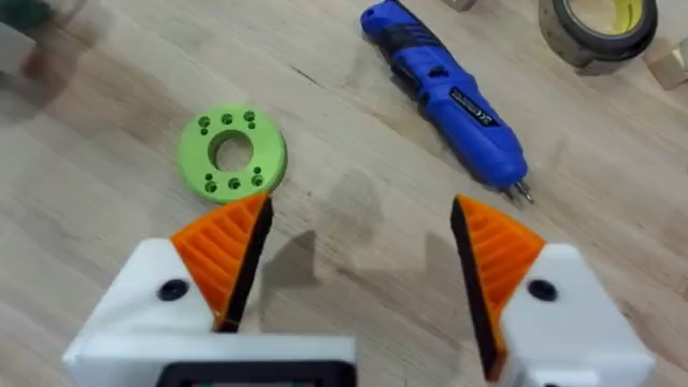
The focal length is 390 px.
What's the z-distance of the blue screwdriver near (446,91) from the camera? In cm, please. about 33.7 centimeters
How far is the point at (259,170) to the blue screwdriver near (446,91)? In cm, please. about 17.4 centimeters
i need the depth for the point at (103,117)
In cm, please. about 35.1 centimeters
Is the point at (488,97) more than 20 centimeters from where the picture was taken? yep
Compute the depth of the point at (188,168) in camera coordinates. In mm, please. about 328 millimeters
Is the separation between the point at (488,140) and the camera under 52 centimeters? yep
